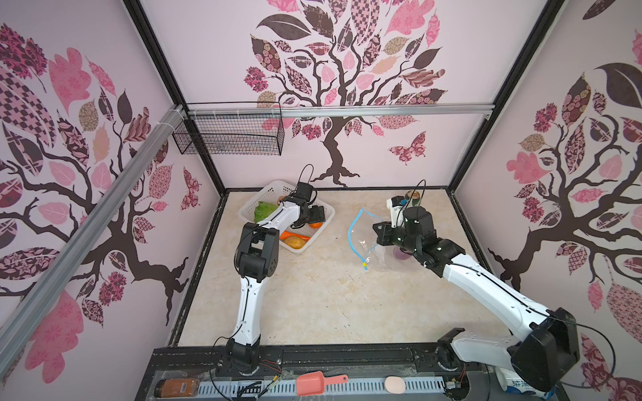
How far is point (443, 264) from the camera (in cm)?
54.3
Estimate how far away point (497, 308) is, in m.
0.46
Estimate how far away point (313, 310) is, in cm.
86.6
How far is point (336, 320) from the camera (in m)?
0.84
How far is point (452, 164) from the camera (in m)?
1.20
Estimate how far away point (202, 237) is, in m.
1.11
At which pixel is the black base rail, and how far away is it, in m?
(351, 361), 0.773 m
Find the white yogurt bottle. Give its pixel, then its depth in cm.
(510, 381), 66.9 cm
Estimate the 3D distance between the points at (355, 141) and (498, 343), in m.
0.86
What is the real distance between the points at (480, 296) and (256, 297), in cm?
51.4
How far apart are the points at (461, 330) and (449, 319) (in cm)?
17.8
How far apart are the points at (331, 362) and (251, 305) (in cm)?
34.4
